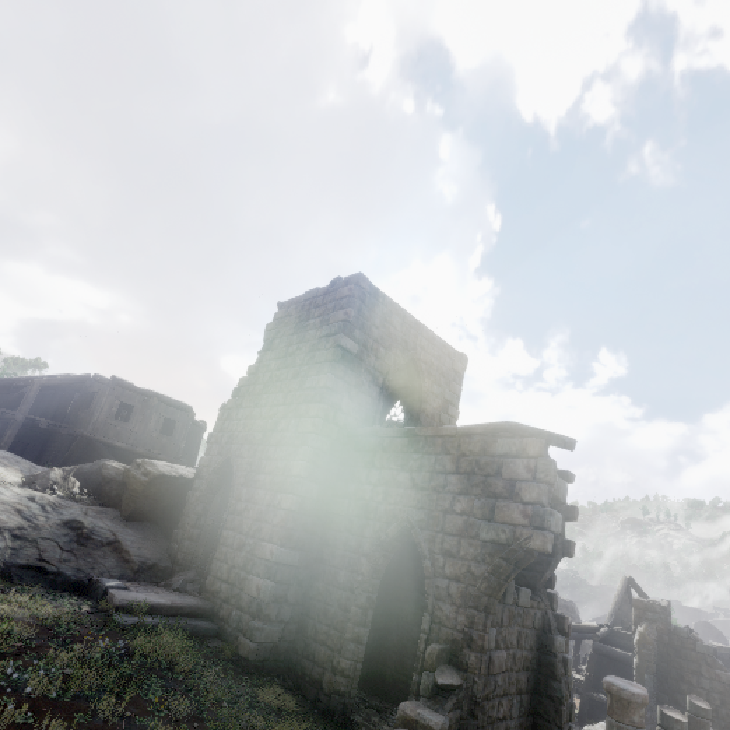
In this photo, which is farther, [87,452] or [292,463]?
[87,452]

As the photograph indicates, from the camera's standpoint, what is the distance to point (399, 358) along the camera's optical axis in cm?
1427

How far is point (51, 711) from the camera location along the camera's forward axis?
5911 mm

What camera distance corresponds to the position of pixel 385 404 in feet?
61.2

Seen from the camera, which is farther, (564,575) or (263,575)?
(564,575)

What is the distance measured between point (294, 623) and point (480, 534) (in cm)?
546

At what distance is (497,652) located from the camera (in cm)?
815

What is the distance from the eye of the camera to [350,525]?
1091 cm

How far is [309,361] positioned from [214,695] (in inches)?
326

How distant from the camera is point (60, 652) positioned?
7468 millimetres

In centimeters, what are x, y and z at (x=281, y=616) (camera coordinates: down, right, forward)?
(601, -196, 1042)

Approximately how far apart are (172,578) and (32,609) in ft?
16.4

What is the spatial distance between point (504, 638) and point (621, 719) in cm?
279

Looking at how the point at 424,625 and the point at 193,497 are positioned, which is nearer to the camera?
the point at 424,625

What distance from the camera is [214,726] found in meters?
6.71

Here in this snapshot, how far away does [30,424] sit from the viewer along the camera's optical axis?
906 inches

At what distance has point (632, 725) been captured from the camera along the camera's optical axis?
575 cm

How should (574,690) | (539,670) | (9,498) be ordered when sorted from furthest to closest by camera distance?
(574,690), (9,498), (539,670)

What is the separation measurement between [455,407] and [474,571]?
27.7 ft

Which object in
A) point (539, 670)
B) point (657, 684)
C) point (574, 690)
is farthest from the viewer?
point (574, 690)

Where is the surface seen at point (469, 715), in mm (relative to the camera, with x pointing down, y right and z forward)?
(5969, 1780, 7182)

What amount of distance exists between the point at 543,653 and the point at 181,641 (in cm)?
781

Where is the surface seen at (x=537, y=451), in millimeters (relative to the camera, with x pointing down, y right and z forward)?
(1660, 3300, 8270)
